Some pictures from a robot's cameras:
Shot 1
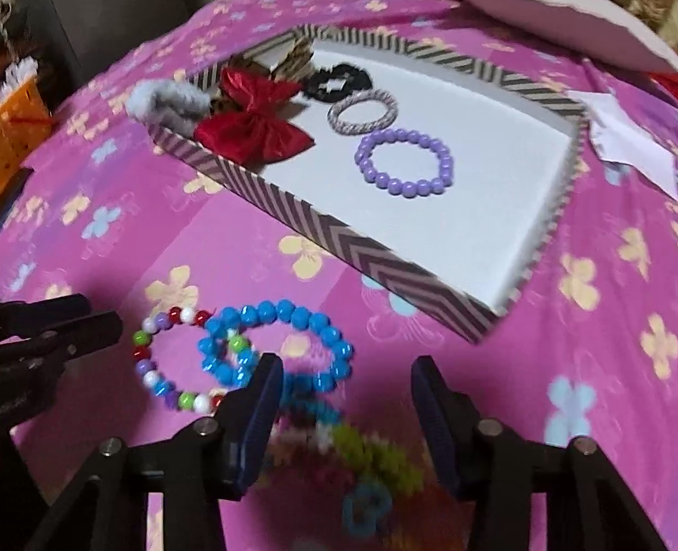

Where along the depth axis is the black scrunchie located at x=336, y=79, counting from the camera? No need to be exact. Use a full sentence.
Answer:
From where the picture was taken, the black scrunchie located at x=336, y=79 is about 289 millimeters away.
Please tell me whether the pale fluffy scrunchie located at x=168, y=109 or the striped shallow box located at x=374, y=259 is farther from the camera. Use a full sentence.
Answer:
In terms of distance to the camera, between the pale fluffy scrunchie located at x=168, y=109 and the striped shallow box located at x=374, y=259 the larger belongs to the pale fluffy scrunchie.
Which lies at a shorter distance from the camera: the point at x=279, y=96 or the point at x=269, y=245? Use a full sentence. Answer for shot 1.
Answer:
Checking the point at x=279, y=96 against the point at x=269, y=245, the one with less depth is the point at x=269, y=245.
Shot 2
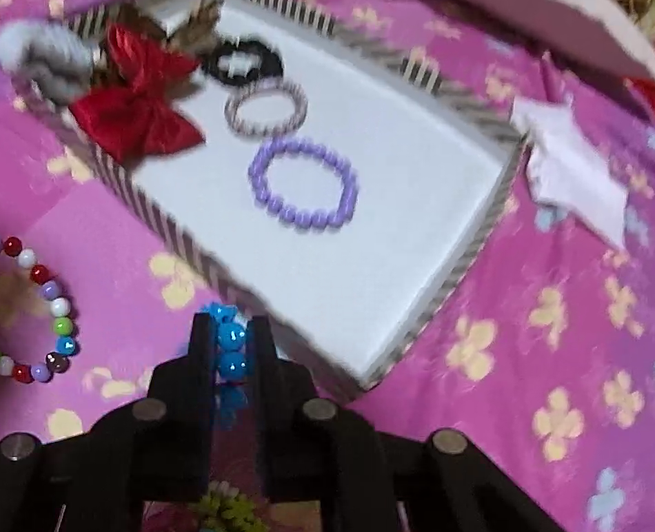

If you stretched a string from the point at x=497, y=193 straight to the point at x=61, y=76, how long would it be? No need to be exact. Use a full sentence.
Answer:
A straight line from the point at x=497, y=193 to the point at x=61, y=76 would be 302 millimeters long.
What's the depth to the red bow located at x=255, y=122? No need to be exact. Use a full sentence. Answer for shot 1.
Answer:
The estimated depth of the red bow located at x=255, y=122 from the camera is 221 millimeters.
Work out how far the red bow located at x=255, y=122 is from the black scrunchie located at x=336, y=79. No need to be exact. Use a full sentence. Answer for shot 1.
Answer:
Between the red bow located at x=255, y=122 and the black scrunchie located at x=336, y=79, the distance is 122 millimeters.
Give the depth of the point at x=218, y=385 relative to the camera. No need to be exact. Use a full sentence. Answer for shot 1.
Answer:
The point at x=218, y=385 sits 151 millimeters from the camera.
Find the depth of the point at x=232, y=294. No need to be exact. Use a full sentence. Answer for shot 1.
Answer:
From where the picture was taken, the point at x=232, y=294 is about 178 millimeters away.
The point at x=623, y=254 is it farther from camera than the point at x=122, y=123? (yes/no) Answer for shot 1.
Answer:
no
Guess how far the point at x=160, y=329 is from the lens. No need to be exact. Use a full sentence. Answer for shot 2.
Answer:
The point at x=160, y=329 appears at a camera distance of 189 millimeters.
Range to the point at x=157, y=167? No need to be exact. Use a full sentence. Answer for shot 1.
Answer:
From the lens, the point at x=157, y=167 is about 252 millimeters away.
